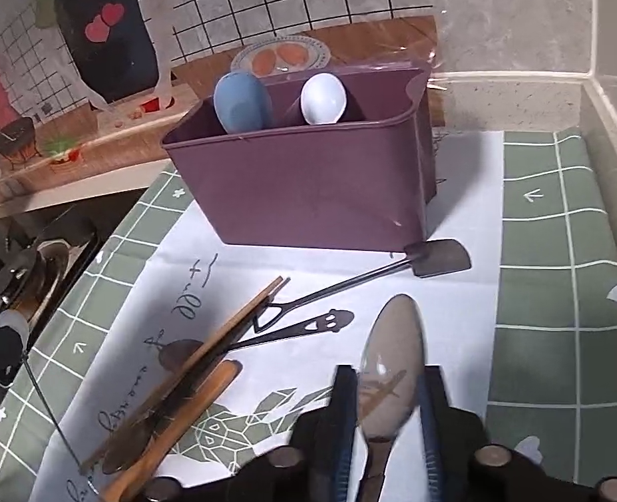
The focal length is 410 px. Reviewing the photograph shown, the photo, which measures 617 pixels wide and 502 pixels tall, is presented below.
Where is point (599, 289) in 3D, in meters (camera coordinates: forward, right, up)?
(0.198, 0.171, -0.022)

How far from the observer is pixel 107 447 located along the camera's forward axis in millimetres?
240

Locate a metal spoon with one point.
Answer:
[391, 359]

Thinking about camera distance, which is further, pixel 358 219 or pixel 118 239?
pixel 118 239

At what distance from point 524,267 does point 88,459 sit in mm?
330

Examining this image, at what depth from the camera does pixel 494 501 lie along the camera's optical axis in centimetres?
6.1

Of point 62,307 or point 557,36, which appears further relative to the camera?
point 62,307

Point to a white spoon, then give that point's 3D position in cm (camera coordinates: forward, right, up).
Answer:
[323,98], at (27.4, 0.8, 10.7)

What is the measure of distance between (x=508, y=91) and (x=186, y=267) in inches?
13.08

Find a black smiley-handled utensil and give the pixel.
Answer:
(319, 324)

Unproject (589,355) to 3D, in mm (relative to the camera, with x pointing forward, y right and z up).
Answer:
(177, 148, -56)

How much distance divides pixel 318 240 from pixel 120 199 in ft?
1.06

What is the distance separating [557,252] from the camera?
0.762 feet

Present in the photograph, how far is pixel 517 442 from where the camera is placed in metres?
0.16

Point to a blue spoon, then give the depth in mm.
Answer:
[241,100], 232 mm

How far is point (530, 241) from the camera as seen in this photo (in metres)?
0.25

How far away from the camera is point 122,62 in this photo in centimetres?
45.9

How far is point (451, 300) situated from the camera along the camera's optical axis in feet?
0.78

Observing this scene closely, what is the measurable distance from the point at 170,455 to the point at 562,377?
23.4cm

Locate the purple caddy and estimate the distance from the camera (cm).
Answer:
[297, 180], 26.4 cm

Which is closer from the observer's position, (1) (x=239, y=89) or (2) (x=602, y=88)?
(1) (x=239, y=89)

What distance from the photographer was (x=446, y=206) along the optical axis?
30.2 cm
